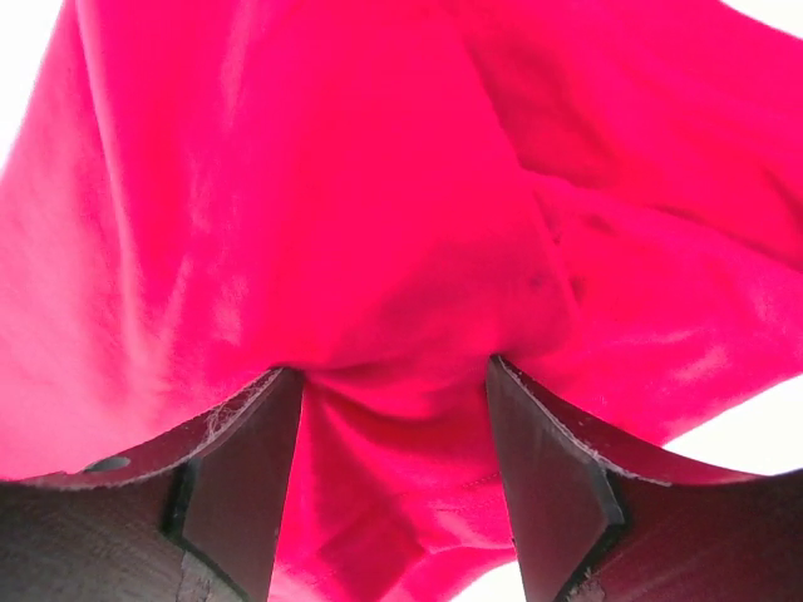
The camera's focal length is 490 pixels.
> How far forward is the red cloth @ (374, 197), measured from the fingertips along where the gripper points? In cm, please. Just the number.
2.6
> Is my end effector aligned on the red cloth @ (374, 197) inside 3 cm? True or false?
false
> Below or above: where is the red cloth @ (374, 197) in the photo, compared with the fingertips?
above
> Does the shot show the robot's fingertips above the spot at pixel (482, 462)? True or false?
true
